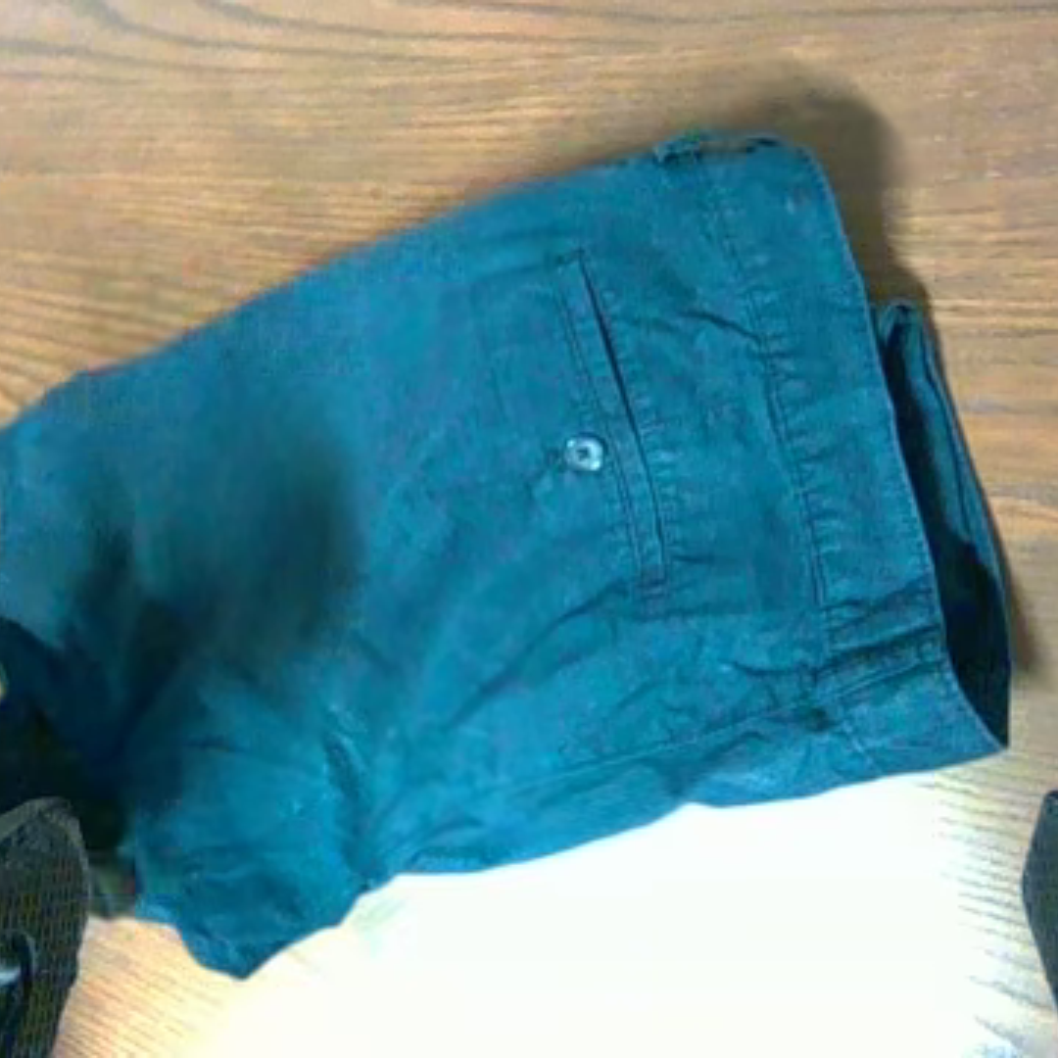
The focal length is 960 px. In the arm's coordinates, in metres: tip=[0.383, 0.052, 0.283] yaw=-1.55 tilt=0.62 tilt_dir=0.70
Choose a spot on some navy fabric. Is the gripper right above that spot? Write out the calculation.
Navy fabric: pixel (495, 556)
Where the gripper would land: (856, 653)
Gap right in the picture: about -0.141 m
Gap up in the picture: about 0.033 m
Picture right, in the arm's axes = (cos(yaw), sin(yaw)) = (cos(-1.55), sin(-1.55)) = (0.021, -1.000)
Picture up, in the arm's axes = (-sin(yaw), cos(yaw)) = (1.000, 0.021)
Move = gap right * picture right + gap up * picture up = -0.141 * (0.021, -1.000) + 0.033 * (1.000, 0.021) = (0.030, 0.142) m
Target = tip + move = (0.383, 0.052) + (0.030, 0.142) = (0.413, 0.194) m
Distance to move = sqrt(0.030^2 + 0.142^2) = 0.145 m
Lined up (within 0.02 m)? 0.145 >= 0.02, so no
